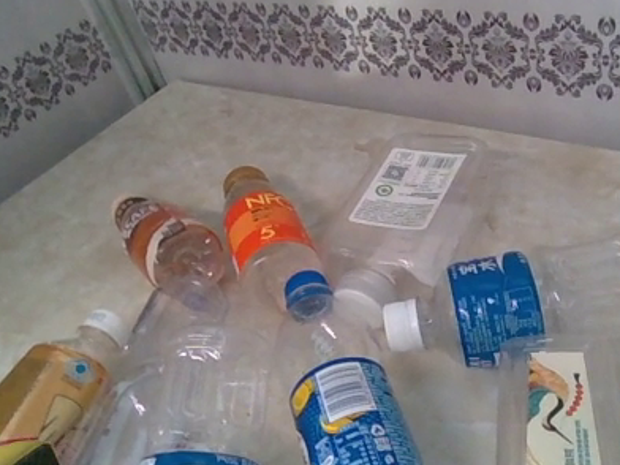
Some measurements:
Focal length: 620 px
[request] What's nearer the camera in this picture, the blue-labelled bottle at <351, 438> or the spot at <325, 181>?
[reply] The blue-labelled bottle at <351, 438> is in front.
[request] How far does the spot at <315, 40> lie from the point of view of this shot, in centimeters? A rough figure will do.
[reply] Roughly 64 centimeters.
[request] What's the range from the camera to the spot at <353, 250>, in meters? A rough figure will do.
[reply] Close to 0.42 meters.
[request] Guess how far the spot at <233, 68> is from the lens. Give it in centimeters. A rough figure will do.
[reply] I'd estimate 76 centimeters.
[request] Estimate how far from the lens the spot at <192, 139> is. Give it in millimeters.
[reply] Around 701 millimeters.
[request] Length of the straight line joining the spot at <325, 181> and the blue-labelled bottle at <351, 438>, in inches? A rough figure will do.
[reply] My estimate is 12 inches.
